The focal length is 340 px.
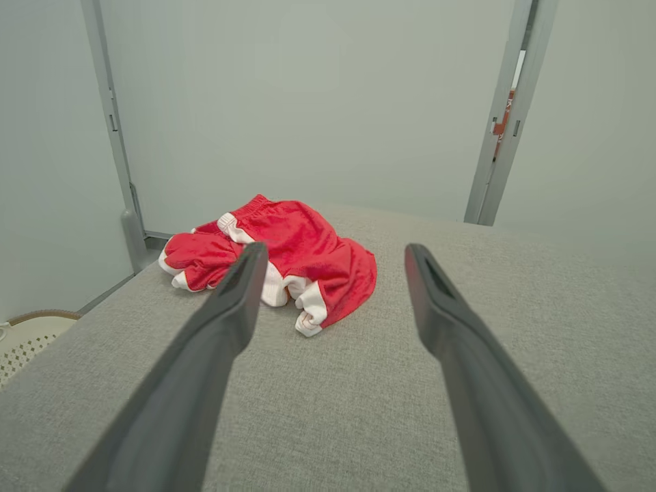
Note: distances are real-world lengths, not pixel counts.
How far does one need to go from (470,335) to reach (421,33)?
800mm

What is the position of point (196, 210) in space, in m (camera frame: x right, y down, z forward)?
(-0.412, -0.113, 1.035)

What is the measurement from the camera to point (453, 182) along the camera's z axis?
2.697 ft

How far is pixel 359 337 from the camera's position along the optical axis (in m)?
0.30

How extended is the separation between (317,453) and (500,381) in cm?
19.8

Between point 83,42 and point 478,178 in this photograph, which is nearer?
point 83,42

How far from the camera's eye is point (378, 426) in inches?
9.33

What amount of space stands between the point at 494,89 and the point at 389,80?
0.23 m

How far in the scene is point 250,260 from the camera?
0.316 ft

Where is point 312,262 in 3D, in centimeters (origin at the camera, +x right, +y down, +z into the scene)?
(-1.4, 1.5, 31.2)

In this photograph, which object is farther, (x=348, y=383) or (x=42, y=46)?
(x=42, y=46)

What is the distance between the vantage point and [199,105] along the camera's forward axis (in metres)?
0.88

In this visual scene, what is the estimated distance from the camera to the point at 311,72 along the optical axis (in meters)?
0.78

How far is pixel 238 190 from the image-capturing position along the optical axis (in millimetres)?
970

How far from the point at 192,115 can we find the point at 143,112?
15.5 centimetres

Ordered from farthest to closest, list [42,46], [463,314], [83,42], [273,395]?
1. [83,42]
2. [42,46]
3. [273,395]
4. [463,314]

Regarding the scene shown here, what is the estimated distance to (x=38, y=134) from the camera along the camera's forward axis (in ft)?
1.91

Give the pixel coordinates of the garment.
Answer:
(292,262)
